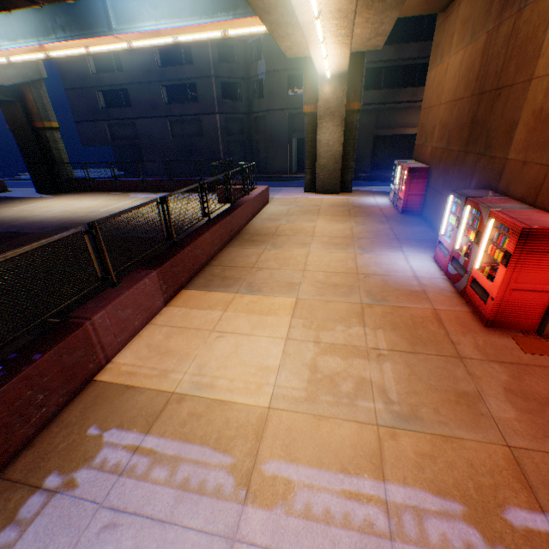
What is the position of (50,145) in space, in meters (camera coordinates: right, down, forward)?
(-16.74, -9.63, 20.48)

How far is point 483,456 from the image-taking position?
327 cm

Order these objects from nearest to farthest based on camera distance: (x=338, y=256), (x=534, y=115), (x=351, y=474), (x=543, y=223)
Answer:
(x=351, y=474) < (x=543, y=223) < (x=534, y=115) < (x=338, y=256)

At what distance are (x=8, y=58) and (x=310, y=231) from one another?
1859cm

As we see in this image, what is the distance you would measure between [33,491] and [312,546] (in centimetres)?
314

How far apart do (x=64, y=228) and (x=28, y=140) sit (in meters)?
13.5

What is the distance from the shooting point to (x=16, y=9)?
9.34 meters

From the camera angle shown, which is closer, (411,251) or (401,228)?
(411,251)

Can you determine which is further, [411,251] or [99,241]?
[411,251]

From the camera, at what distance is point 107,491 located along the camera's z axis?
3086 millimetres

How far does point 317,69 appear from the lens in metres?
13.1

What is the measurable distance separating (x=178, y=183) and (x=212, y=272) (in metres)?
14.5

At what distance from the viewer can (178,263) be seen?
6.91 m

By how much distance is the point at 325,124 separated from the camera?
15797mm

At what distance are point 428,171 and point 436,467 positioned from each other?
466 inches

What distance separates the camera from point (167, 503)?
2.97 meters

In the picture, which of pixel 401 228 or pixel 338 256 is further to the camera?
pixel 401 228

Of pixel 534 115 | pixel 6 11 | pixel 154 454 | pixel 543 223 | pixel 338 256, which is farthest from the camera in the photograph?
pixel 6 11

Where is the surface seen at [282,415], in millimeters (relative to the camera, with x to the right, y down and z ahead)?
(114, 1976, 3844)

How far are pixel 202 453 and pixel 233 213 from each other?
842 cm

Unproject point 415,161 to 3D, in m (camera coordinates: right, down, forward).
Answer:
(7.08, -5.66, 13.77)

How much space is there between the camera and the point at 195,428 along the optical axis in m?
3.72

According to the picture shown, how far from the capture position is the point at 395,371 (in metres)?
4.48
